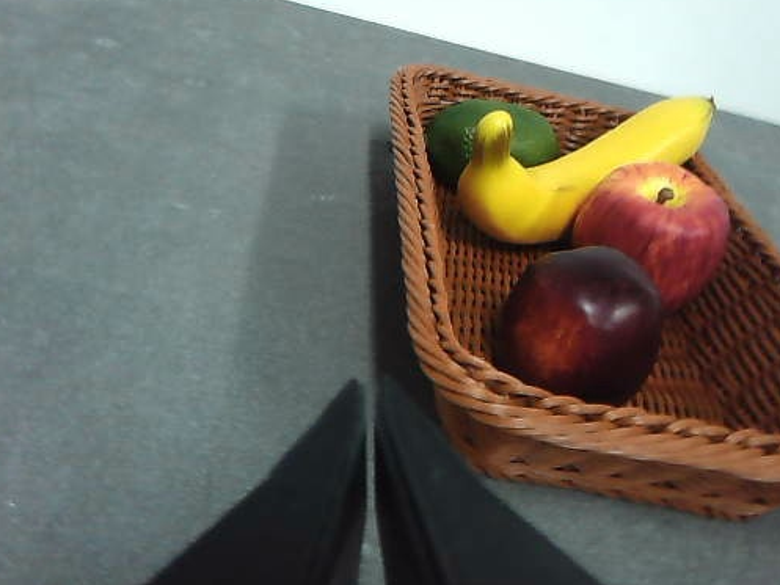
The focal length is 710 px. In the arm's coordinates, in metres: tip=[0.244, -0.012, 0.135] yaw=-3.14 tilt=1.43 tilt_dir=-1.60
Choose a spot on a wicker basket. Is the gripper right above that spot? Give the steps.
Wicker basket: at (485, 400)
Where the gripper would land: below the image
Error right in the image ≈ 0.049 m
Error up in the image ≈ 0.070 m
Image right, in the arm's axes = (cos(yaw), sin(yaw)) = (cos(-3.14), sin(-3.14)) = (-1.000, -0.002)
Image up, in the arm's axes = (-sin(yaw), cos(yaw)) = (0.002, -1.000)
Move = error right × image right + error up × image up = 0.049 × (-1.000, -0.002) + 0.070 × (0.002, -1.000) = (-0.049, -0.070) m
New position = tip + move = (0.244, -0.012) + (-0.049, -0.070) = (0.195, -0.082) m
Length of the move = √((-0.049)² + (-0.070)²) = 0.085 m
Lined up (within 0.02 m)? 0.085 ≥ 0.02, so no
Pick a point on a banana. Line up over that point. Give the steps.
Banana: at (572, 173)
Where the gripper would land: below the image
Error right in the image ≈ 0.122 m
Error up in the image ≈ 0.259 m
Image right, in the arm's axes = (cos(yaw), sin(yaw)) = (cos(-3.14), sin(-3.14)) = (-1.000, -0.002)
Image up, in the arm's axes = (-sin(yaw), cos(yaw)) = (0.002, -1.000)
Move = error right × image right + error up × image up = 0.122 × (-1.000, -0.002) + 0.259 × (0.002, -1.000) = (-0.121, -0.259) m
New position = tip + move = (0.244, -0.012) + (-0.121, -0.259) = (0.123, -0.271) m
Length of the move = √((-0.121)² + (-0.259)²) = 0.286 m
Lined up already (within 0.02 m)? 0.286 ≥ 0.02, so no
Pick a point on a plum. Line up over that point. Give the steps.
Plum: at (581, 323)
Where the gripper would land: below the image
Error right in the image ≈ 0.094 m
Error up in the image ≈ 0.124 m
Image right, in the arm's axes = (cos(yaw), sin(yaw)) = (cos(-3.14), sin(-3.14)) = (-1.000, -0.002)
Image up, in the arm's axes = (-sin(yaw), cos(yaw)) = (0.002, -1.000)
Move = error right × image right + error up × image up = 0.094 × (-1.000, -0.002) + 0.124 × (0.002, -1.000) = (-0.094, -0.124) m
New position = tip + move = (0.244, -0.012) + (-0.094, -0.124) = (0.150, -0.136) m
Length of the move = √((-0.094)² + (-0.124)²) = 0.156 m
Lined up already (within 0.02 m)? 0.156 ≥ 0.02, so no
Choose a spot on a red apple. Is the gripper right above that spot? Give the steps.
Red apple: at (655, 223)
Where the gripper would land: below the image
Error right in the image ≈ 0.142 m
Error up in the image ≈ 0.194 m
Image right, in the arm's axes = (cos(yaw), sin(yaw)) = (cos(-3.14), sin(-3.14)) = (-1.000, -0.002)
Image up, in the arm's axes = (-sin(yaw), cos(yaw)) = (0.002, -1.000)
Move = error right × image right + error up × image up = 0.142 × (-1.000, -0.002) + 0.194 × (0.002, -1.000) = (-0.142, -0.194) m
New position = tip + move = (0.244, -0.012) + (-0.142, -0.194) = (0.102, -0.206) m
Length of the move = √((-0.142)² + (-0.194)²) = 0.240 m
Lined up (within 0.02 m)? 0.240 ≥ 0.02, so no
